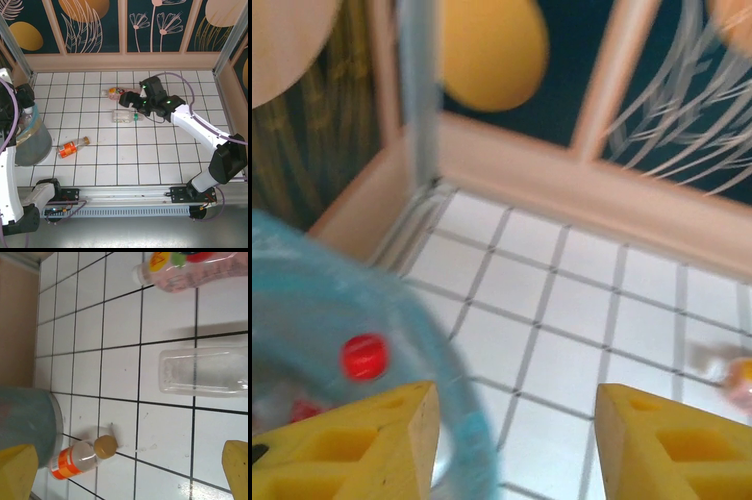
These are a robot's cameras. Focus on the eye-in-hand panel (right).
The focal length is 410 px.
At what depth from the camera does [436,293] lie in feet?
1.887

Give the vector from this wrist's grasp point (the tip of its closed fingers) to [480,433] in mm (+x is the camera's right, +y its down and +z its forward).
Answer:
(-14, 54, 105)

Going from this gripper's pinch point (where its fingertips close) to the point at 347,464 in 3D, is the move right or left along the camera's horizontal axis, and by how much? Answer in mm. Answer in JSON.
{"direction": "left", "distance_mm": 26}

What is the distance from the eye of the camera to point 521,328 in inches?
21.92

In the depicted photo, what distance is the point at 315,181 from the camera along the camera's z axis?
462 millimetres

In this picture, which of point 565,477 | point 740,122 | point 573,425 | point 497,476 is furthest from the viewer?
point 740,122

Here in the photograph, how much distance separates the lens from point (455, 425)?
203mm

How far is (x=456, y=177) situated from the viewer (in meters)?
0.740

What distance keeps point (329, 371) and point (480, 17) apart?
46.4 cm

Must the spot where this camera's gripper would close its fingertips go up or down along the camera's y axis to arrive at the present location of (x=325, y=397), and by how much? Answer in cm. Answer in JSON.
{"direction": "down", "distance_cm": 6.8}

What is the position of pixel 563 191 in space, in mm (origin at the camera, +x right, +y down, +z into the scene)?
(105, -99, 693)

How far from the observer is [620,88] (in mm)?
539

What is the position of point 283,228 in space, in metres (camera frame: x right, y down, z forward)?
(-0.130, -0.013, 0.247)

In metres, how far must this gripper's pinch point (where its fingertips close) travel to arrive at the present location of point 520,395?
0.431

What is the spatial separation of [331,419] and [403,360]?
178 millimetres

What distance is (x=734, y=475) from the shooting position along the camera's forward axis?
0.185 ft

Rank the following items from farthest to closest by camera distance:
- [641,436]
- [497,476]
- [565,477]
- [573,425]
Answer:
[573,425] → [565,477] → [497,476] → [641,436]

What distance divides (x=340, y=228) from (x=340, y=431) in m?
0.511

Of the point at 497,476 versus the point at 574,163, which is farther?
the point at 574,163

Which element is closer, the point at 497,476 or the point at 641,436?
the point at 641,436

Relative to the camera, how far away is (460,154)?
70.6 centimetres

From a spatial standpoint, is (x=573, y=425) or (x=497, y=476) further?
(x=573, y=425)

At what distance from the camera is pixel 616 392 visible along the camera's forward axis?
3.24 inches

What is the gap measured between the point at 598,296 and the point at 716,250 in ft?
0.789

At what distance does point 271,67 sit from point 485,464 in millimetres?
355

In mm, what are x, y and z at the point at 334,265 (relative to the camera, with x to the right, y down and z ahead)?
(-100, 9, 248)
